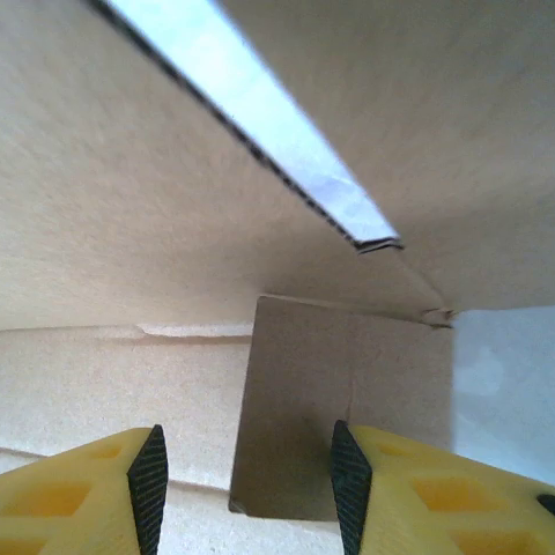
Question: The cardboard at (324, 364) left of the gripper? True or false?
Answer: False

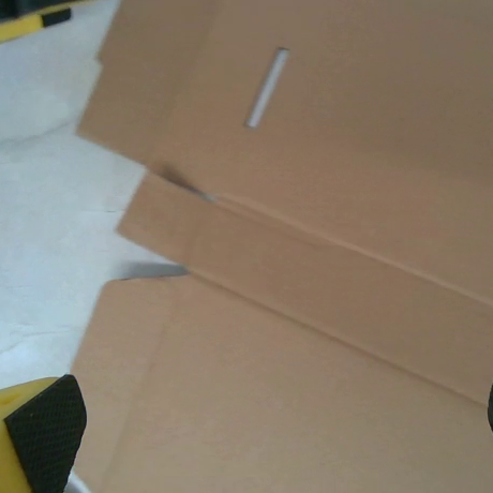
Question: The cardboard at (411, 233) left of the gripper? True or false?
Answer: False

